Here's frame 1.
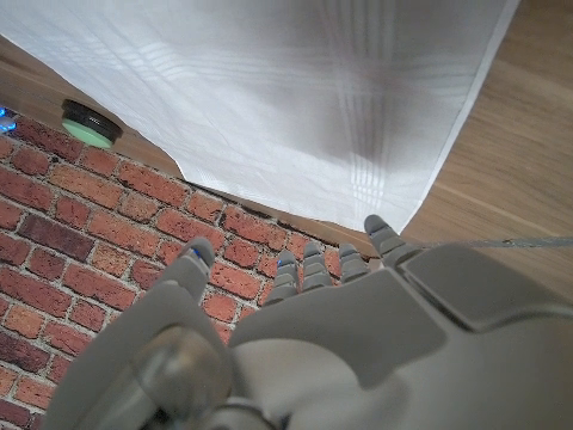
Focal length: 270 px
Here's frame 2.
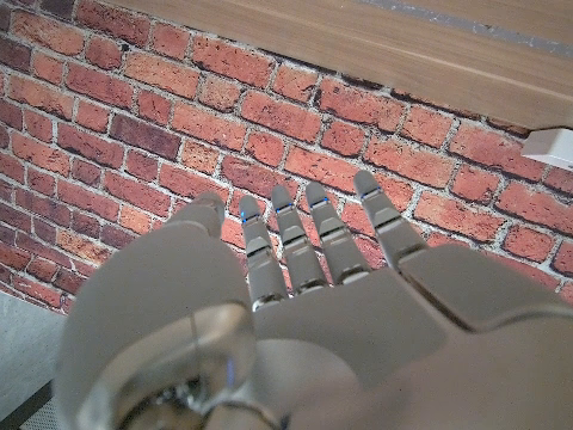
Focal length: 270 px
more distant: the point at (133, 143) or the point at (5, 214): point at (5, 214)
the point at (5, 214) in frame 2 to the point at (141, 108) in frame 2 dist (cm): 55.3
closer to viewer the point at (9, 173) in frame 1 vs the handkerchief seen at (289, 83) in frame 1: handkerchief seen at (289, 83) in frame 1
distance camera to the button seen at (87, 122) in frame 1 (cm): 38.6
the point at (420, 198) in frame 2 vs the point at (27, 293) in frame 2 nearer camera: point at (420, 198) in frame 2
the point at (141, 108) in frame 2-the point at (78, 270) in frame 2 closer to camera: point at (141, 108) in frame 2
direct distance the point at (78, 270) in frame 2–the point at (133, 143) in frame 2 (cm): 40.9
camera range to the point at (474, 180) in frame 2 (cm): 57.0
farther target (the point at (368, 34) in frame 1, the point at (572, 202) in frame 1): point at (572, 202) in frame 1
